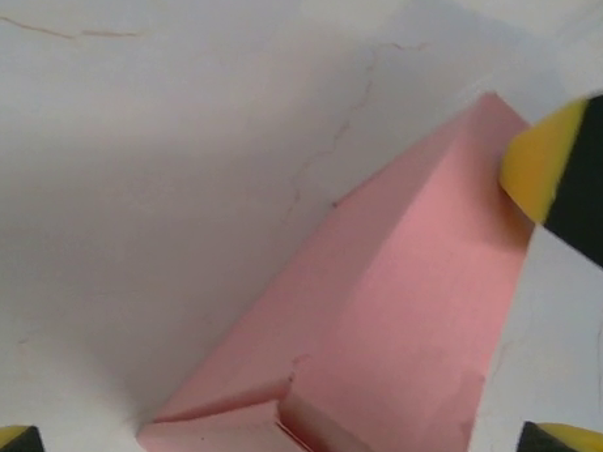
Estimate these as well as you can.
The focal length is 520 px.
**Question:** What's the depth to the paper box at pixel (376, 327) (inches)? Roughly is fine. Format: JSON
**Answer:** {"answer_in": 5}

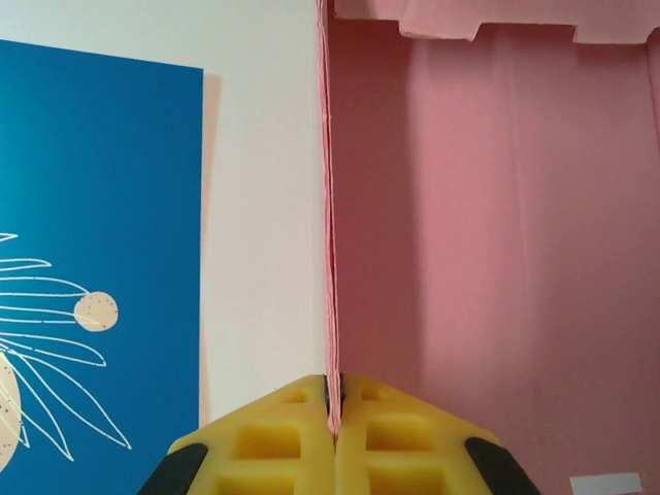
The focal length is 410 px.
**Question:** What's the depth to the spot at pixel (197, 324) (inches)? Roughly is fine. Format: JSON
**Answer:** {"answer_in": 15}

